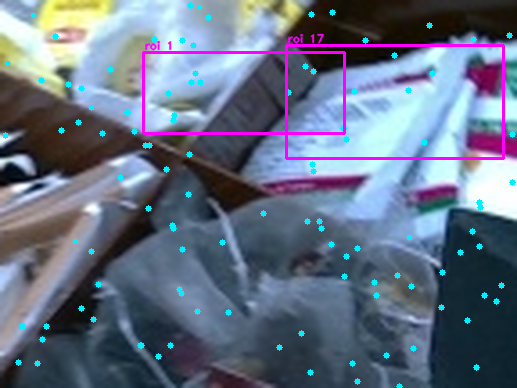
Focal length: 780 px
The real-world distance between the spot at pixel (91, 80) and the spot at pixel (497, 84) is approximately 12.4 centimeters.
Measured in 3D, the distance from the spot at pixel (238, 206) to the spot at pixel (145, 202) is 2.5 centimeters.
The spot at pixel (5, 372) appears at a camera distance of 16.1 centimeters.
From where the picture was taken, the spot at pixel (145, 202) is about 19.6 centimeters away.
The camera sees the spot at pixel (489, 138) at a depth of 23.8 centimeters.
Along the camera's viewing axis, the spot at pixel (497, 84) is 25.6 centimeters out.
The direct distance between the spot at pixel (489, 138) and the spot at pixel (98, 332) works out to 12.8 centimeters.
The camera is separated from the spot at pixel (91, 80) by 23.0 centimeters.
